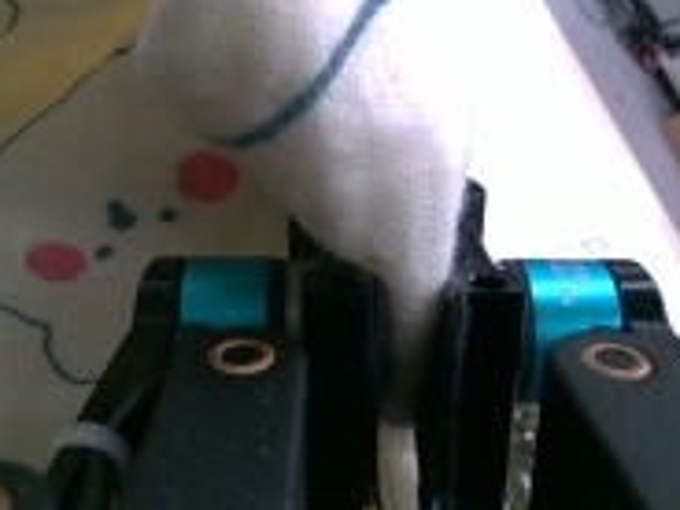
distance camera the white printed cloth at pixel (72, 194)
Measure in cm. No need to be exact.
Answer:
11
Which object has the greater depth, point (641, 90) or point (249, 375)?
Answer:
point (641, 90)
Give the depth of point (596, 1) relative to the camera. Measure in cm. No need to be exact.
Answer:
341
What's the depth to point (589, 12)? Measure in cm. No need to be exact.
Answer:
328
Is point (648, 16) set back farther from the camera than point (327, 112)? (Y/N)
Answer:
Y.
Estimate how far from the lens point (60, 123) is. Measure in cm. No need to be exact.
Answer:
11
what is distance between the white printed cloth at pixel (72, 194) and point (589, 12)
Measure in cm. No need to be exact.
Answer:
349
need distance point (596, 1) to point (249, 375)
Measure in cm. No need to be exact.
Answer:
369
